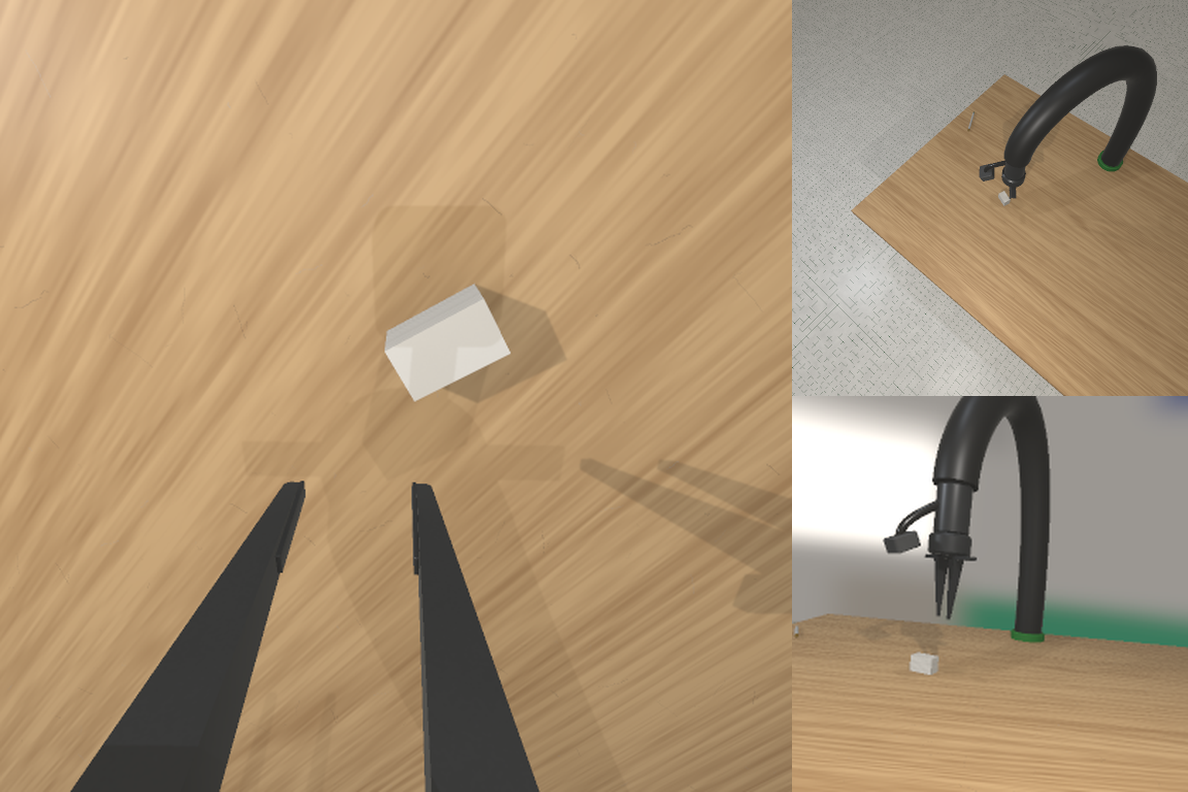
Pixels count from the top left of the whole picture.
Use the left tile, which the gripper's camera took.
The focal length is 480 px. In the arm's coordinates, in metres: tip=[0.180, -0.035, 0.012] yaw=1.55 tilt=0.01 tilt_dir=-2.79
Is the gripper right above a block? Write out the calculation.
Block: pixel (445, 343)
Spot straight below the gripper: (378, 359)
Error right in the image ≈ 0.025 m
Error up in the image ≈ 0.016 m
Image right, in the arm's axes = (cos(yaw), sin(yaw)) = (cos(1.55), sin(1.55)) = (0.021, 1.000)
Image up, in the arm's axes = (-sin(yaw), cos(yaw)) = (-1.000, 0.021)
Move = error right × image right + error up × image up = 0.025 × (0.021, 1.000) + 0.016 × (-1.000, 0.021) = (-0.015, 0.025) m
Goal = tip + move = (0.180, -0.035) + (-0.015, 0.025) = (0.165, -0.010) m
Length of the move = √((-0.015)² + 0.025²) = 0.029 m
Lined up (within 0.02 m)? 0.029 ≥ 0.02, so no
